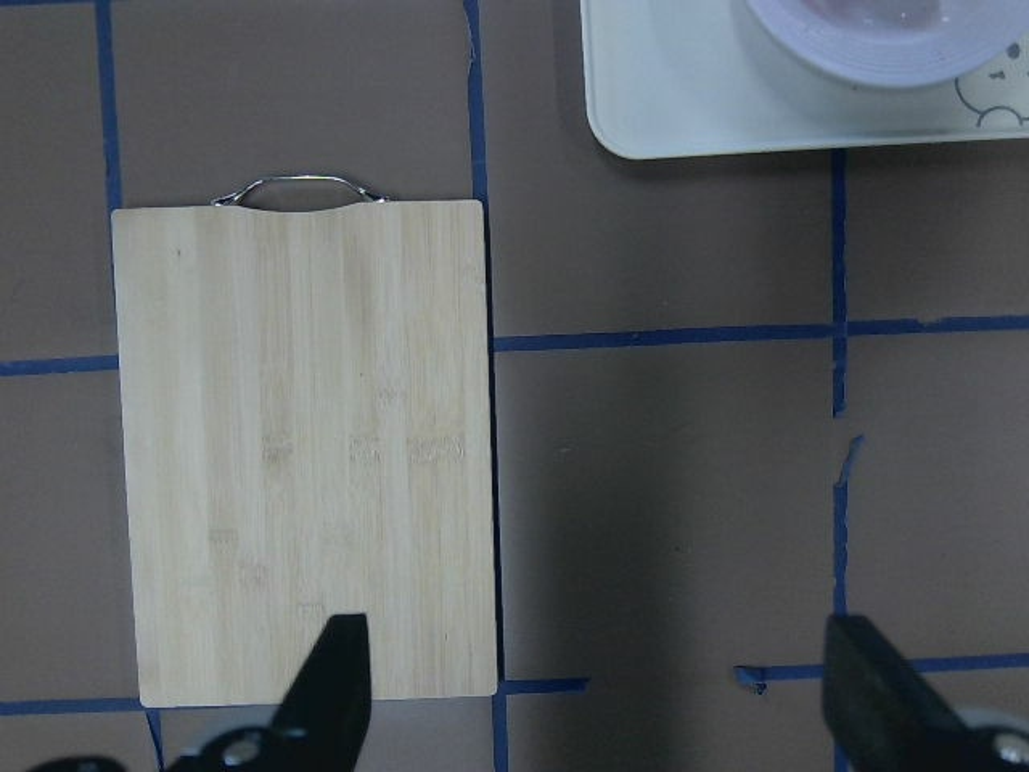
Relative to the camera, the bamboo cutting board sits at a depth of 48.9 cm.
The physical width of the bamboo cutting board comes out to 24.0 cm.
